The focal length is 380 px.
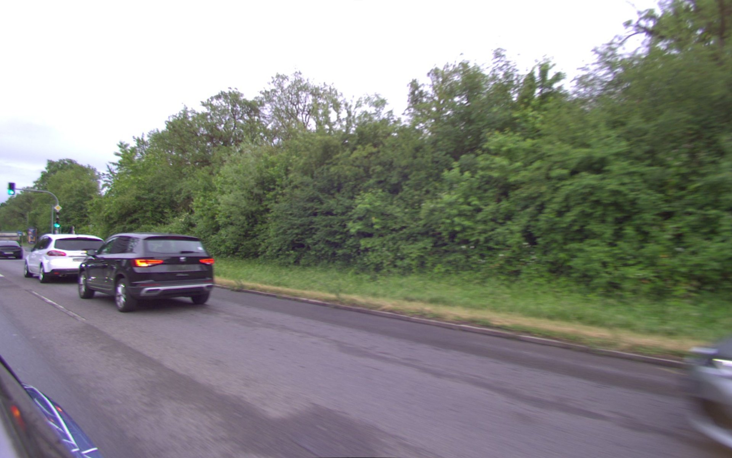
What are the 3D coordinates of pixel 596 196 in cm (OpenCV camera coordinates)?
(529, -68, 853)

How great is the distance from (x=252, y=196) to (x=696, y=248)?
1617 centimetres

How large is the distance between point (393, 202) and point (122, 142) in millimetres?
24363

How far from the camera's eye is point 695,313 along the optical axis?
21.8 feet

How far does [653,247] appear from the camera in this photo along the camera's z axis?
8.22m

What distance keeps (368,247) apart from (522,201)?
5.08 m

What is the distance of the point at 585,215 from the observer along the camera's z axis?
8.84 metres

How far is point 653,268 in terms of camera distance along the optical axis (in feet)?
25.7

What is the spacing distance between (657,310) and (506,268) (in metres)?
3.39

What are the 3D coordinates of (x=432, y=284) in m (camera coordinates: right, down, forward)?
(2.00, 1.52, 10.51)

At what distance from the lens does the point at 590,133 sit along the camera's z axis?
910 centimetres

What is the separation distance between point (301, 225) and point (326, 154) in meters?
2.95

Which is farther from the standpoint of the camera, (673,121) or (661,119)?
(673,121)

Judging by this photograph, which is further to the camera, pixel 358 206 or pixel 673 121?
pixel 358 206

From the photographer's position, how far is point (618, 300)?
319 inches

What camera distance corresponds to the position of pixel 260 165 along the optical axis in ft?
63.2

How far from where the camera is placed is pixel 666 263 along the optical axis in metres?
7.49

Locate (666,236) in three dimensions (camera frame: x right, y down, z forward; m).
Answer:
(6.31, 0.18, 7.83)

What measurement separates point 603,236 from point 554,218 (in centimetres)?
109

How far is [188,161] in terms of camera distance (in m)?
35.5

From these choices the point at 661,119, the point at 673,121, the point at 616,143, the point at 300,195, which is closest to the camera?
the point at 616,143

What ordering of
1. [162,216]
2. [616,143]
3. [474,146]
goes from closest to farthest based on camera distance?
[616,143] → [474,146] → [162,216]

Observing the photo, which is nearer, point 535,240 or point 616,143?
point 616,143
